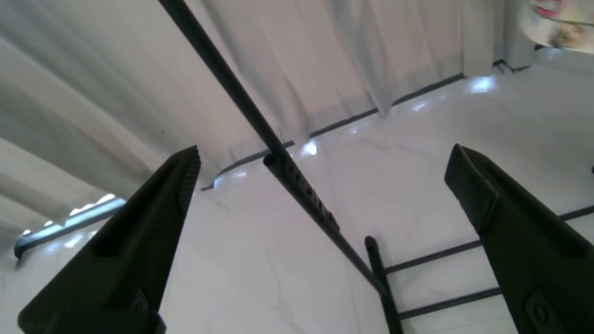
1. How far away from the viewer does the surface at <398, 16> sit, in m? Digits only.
1.184
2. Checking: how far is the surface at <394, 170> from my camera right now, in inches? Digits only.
49.6
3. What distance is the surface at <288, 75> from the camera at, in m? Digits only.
1.316
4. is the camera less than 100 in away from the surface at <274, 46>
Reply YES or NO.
YES
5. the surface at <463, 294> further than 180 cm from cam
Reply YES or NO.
NO
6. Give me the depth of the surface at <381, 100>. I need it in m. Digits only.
1.377
